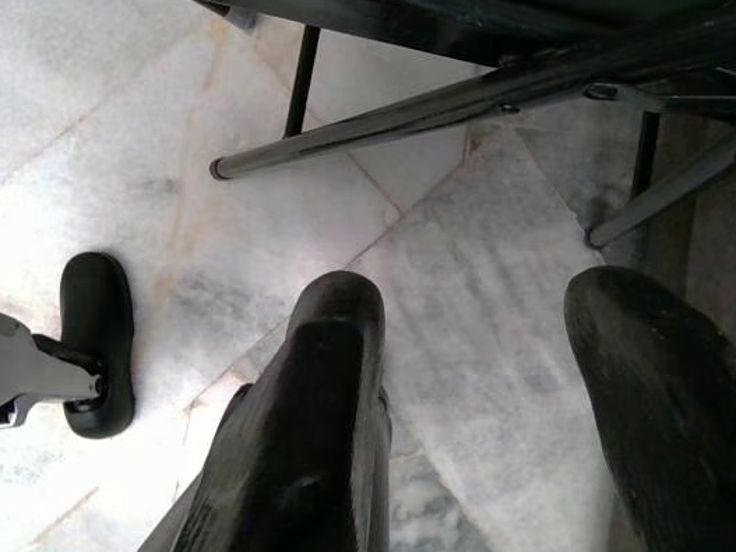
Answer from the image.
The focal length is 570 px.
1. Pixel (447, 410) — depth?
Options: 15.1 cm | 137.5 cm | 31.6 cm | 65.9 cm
65.9 cm
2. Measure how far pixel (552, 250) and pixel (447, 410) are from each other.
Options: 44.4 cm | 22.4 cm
22.4 cm
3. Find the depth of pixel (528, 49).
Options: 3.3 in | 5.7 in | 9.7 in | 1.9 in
9.7 in
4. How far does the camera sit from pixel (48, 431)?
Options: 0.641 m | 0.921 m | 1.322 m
0.641 m
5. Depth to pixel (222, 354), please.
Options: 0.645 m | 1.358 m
0.645 m
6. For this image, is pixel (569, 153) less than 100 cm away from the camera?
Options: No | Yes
Yes
